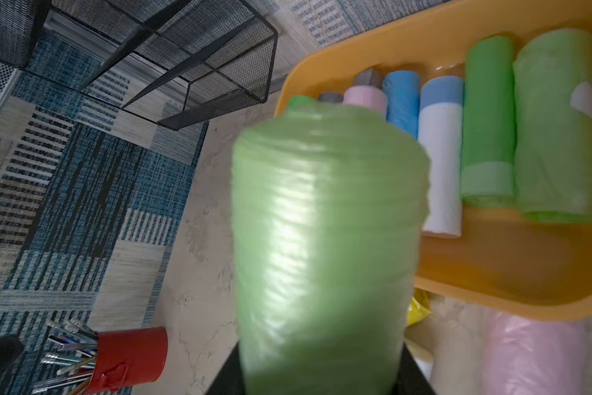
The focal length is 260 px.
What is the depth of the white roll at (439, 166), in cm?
24.5
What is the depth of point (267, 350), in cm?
6.0
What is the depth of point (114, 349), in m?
0.47
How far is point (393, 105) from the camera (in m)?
0.29
